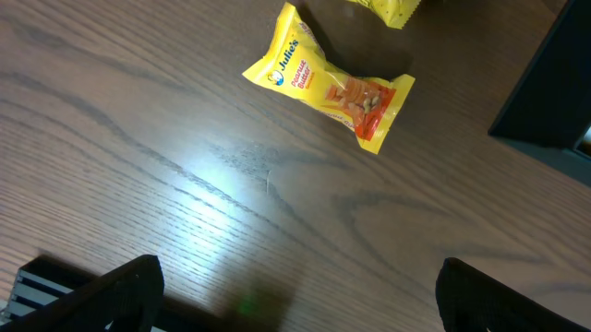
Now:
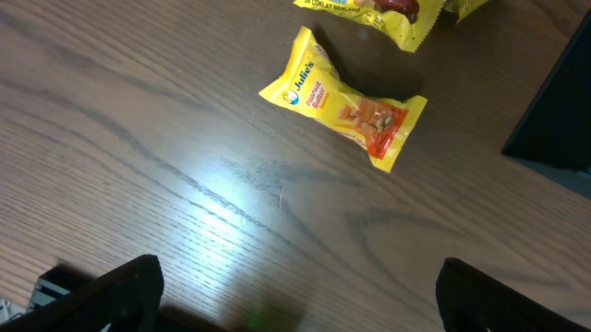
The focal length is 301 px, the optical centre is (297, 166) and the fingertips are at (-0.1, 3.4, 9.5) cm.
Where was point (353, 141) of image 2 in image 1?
[340, 122]
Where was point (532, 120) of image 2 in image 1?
[519, 99]
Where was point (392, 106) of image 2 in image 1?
[380, 85]
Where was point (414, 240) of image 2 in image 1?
[402, 221]
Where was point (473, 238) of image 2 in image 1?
[460, 218]
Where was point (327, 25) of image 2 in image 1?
[312, 1]
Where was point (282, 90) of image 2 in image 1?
[266, 71]
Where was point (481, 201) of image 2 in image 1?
[468, 182]
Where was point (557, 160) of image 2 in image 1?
[542, 140]
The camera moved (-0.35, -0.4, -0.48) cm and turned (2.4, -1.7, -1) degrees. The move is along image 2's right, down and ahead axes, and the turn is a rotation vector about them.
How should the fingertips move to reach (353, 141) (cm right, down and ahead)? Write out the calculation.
Same point in image 1: (340, 122)
Lens distortion: small
Corrected for the turn = (340, 122) rotated by (-2.4, 1.7, 1) degrees = (350, 135)
Parallax in y = 135 - 141 = -6 px, too small to triangulate
Estimated depth ≈ 26.2 cm
Right of the camera = (x - centre x) × depth / focal length = (353 - 297) × 26.2 / 301 = 4.9 cm
Down from the camera = (y - centre y) × depth / focal length = (141 - 166) × 26.2 / 301 = -2.2 cm
Offset = (right, down, depth) - fingertips = (4.9, -2.2, 26.2) - (-0.1, 3.4, 9.5) = (5.0, -5.6, 16.7) cm
Would closing now pinch that exact spot? no
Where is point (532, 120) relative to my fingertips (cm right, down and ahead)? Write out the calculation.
Same point in image 1: (519, 99)
Lens distortion: small
Corrected for the turn = (519, 99) rotated by (-2.4, 1.7, 1) degrees = (532, 115)
Parallax in y = 115 - 120 = -5 px, too small to triangulate
Estimated depth ≈ 24.7 cm
Right of the camera ≈ 19.6 cm
Down from the camera ≈ -3.9 cm
Offset = (right, down, depth) - fingertips = (19.6, -3.9, 24.7) - (-0.1, 3.4, 9.5) = (19.7, -7.3, 15.2) cm
Would closing now pinch that exact spot? no
